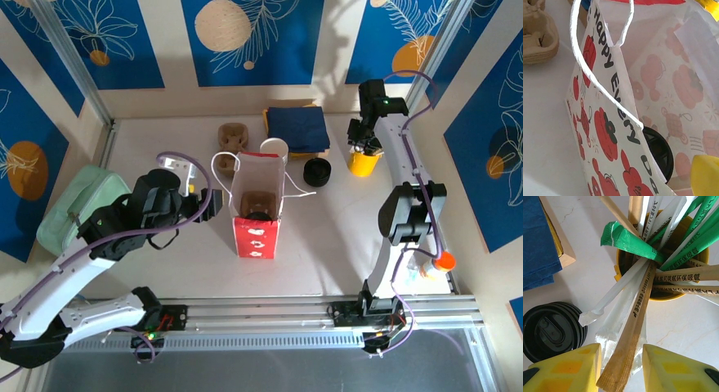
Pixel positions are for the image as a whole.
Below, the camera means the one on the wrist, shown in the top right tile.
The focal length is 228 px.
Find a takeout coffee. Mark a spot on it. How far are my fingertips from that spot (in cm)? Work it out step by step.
Where the fingertips would meet: pixel (605, 167), depth ≈ 9.4 cm
Takeout coffee: pixel (658, 151), depth ≈ 29.9 cm
Ahead = object depth − fingertip depth = 29.9 − 9.4 = 20.5 cm
Right of the fingertips ≈ 7.3 cm
Down from the fingertips ≈ 5.6 cm
Straight-line distance = √(ahead² + right² + down²) = √(20.5² + 7.3² + 5.6²) = 22.5 cm
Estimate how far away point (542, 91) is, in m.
0.438
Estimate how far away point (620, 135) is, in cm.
20.1
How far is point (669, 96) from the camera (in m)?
0.330
